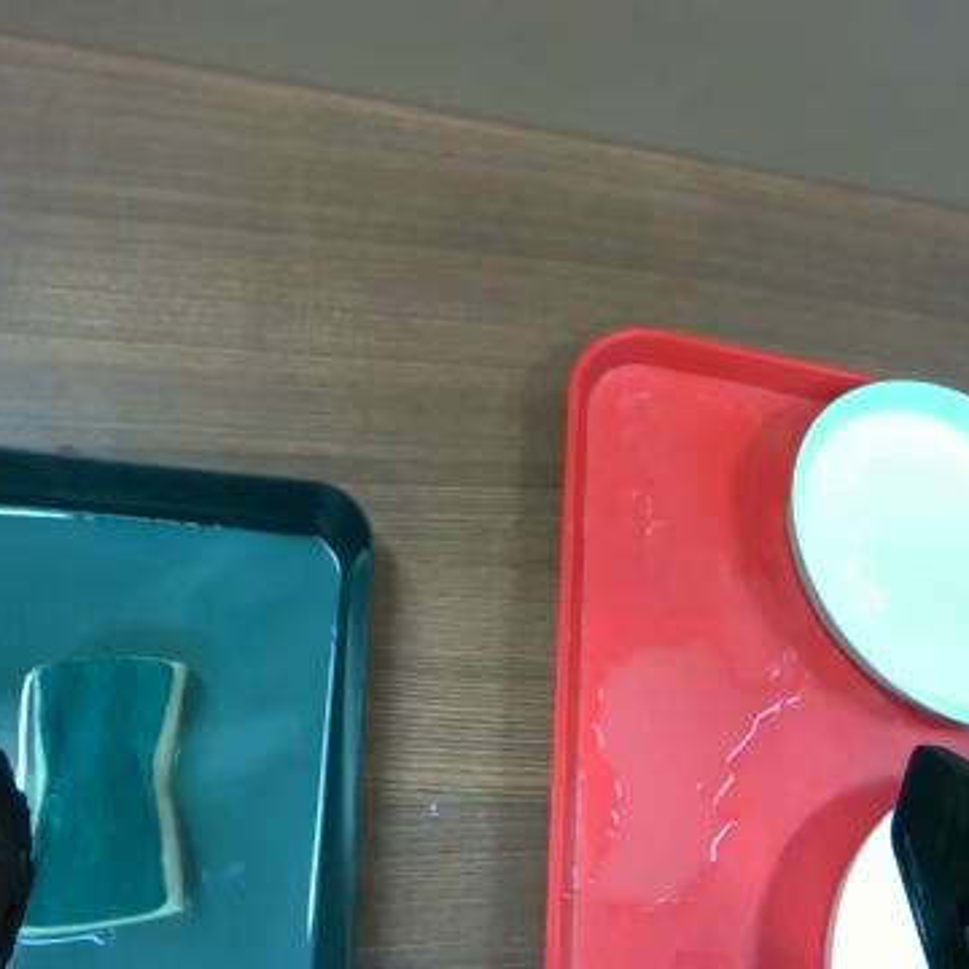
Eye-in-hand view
**Question:** Suppose the planner flips the frame vertically. Which side, right or left, holds the green-topped sponge?
**Answer:** left

**Question:** If you were moving the green-topped sponge instead, would you move it right or left, as the camera sees it, to put it dead centre?
**Answer:** right

